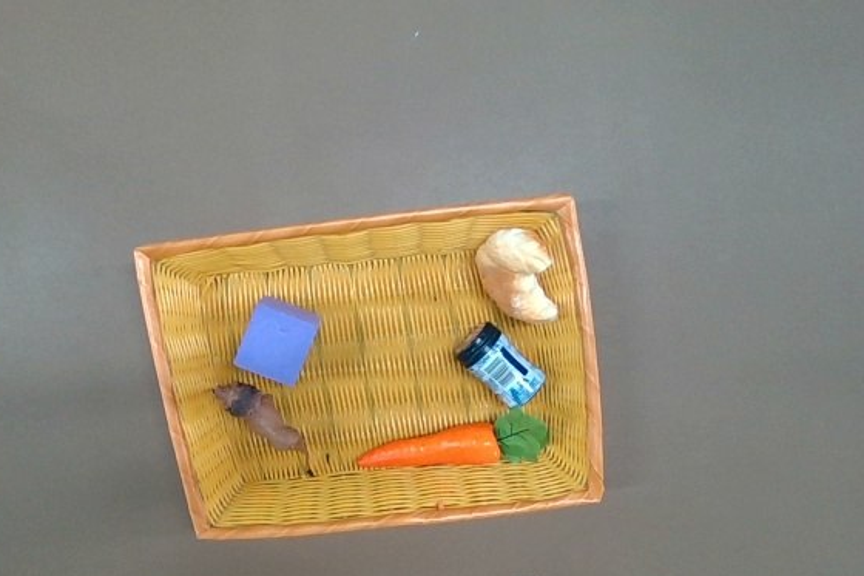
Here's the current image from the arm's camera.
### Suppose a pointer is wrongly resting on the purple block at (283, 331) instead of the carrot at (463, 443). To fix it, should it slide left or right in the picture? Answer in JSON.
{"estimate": "right"}

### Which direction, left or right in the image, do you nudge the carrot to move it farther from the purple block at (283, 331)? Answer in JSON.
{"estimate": "right"}

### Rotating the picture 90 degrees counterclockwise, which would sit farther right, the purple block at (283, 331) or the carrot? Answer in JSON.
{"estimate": "the carrot"}

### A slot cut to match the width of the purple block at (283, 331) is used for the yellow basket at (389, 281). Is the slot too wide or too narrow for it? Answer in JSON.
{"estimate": "too narrow"}

